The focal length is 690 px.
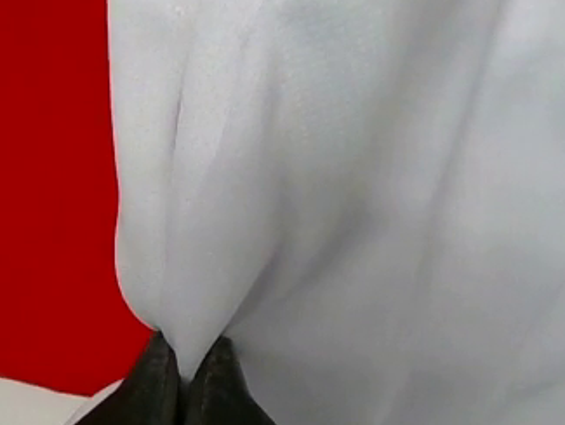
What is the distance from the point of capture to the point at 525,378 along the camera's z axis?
0.245 meters

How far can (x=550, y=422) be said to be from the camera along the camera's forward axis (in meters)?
0.253

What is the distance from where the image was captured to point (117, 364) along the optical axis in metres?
0.298

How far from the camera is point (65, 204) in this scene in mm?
312

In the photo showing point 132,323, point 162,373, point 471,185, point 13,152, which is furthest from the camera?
point 13,152

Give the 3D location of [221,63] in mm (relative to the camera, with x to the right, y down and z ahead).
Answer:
(-12, -28, 132)

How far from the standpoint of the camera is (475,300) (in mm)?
233

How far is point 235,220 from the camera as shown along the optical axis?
0.126 metres

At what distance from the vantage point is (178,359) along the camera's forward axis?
0.394ft

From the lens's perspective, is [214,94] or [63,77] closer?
[214,94]

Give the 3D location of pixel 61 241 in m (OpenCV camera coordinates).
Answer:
(-0.103, 0.013, 0.311)

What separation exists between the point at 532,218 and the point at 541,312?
0.109ft

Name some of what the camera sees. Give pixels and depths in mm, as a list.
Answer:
- white t-shirt [442, 199]: 224 mm

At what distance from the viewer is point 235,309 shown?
0.430ft

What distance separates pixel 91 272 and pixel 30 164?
61 mm

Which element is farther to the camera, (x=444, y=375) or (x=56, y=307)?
(x=56, y=307)

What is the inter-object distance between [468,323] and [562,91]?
81mm
